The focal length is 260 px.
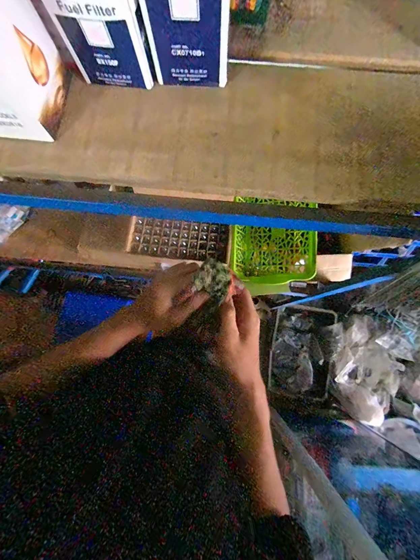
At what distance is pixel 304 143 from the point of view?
12.12 inches

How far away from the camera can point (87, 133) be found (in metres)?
0.314

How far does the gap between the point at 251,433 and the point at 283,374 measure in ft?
3.033

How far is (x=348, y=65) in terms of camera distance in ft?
1.107

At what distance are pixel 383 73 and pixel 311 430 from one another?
1208mm

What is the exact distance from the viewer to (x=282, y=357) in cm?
126.1

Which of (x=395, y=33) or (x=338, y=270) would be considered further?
(x=338, y=270)

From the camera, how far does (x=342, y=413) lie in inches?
43.41

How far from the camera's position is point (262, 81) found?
0.328 metres

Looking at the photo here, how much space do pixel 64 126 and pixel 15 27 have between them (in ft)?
0.289

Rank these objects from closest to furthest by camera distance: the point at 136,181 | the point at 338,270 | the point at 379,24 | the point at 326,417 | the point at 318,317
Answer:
the point at 136,181 < the point at 379,24 < the point at 338,270 < the point at 326,417 < the point at 318,317

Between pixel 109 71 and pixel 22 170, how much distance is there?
0.156m

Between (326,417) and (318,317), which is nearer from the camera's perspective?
(326,417)

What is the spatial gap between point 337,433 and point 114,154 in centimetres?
127.1

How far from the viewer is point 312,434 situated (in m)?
1.101

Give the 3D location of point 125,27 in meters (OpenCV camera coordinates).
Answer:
(-0.084, -0.251, 0.260)

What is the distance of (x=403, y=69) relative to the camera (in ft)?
1.088

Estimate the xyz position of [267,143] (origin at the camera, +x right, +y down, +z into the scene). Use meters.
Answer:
(0.068, -0.161, 0.308)

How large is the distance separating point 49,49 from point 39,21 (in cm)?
2.2

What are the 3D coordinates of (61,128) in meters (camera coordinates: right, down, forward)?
(-0.178, -0.182, 0.314)

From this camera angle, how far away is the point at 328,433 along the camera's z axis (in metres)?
1.091

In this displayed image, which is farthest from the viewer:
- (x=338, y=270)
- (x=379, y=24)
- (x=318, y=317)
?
(x=318, y=317)

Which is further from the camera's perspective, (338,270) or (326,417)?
(326,417)
